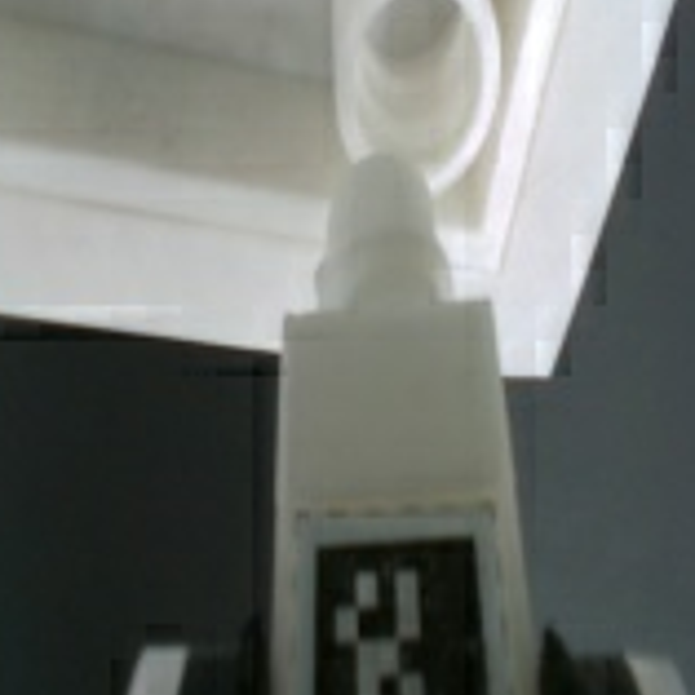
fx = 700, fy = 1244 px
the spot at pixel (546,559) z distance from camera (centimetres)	26.0
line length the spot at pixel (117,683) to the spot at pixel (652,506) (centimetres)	20.9
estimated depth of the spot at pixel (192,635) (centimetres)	27.3
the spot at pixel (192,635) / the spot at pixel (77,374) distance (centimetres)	8.8
